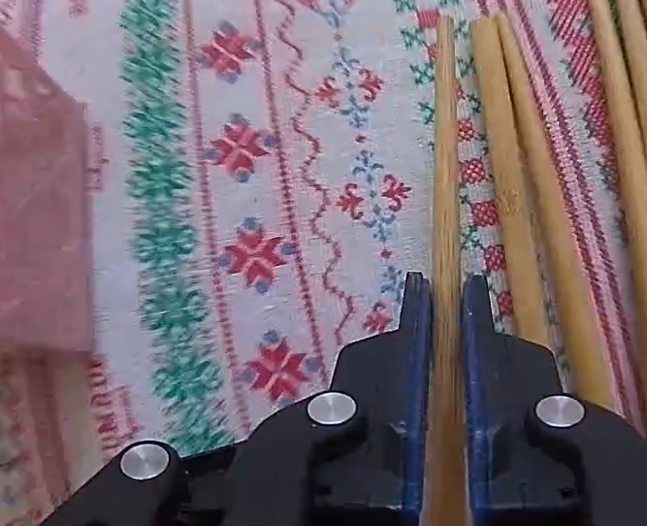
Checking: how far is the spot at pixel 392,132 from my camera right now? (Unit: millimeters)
roughly 150 mm
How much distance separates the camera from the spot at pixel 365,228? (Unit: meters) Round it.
roughly 0.15 m
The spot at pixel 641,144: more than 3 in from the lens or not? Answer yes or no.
yes
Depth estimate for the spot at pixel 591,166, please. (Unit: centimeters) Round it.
roughly 14 cm
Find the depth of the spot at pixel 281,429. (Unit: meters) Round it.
roughly 0.08 m
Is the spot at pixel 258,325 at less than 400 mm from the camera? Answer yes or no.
yes
